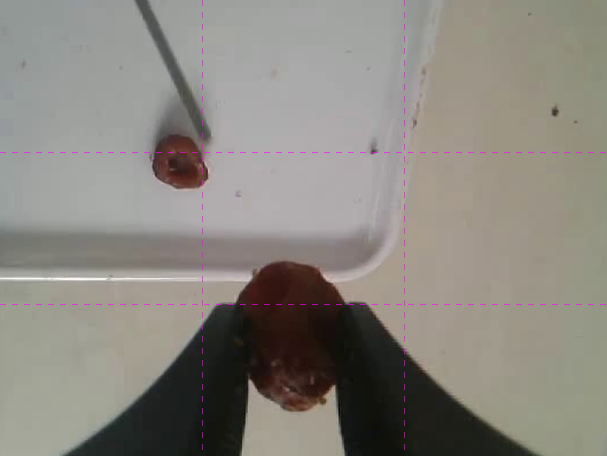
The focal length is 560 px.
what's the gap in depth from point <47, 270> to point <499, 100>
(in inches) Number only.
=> 2.2
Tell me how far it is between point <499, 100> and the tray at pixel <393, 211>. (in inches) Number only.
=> 3.3
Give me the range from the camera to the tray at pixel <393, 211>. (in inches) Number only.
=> 11.8
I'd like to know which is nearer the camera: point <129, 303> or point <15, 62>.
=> point <15, 62>
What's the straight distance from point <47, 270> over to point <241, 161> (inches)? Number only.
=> 3.9
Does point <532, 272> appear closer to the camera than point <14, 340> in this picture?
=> No.
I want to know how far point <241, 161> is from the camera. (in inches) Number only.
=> 10.6
